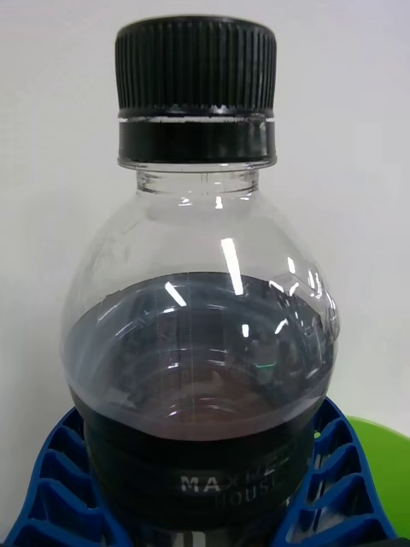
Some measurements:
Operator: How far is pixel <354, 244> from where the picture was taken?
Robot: roughly 32.0cm
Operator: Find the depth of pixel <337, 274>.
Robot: roughly 32.4cm
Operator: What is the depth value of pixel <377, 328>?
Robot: roughly 38.0cm
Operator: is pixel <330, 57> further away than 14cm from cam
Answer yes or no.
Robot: yes
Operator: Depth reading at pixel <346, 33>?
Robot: roughly 26.5cm
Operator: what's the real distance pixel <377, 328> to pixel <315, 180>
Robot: roughly 19.9cm
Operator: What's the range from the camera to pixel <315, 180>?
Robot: roughly 28.3cm
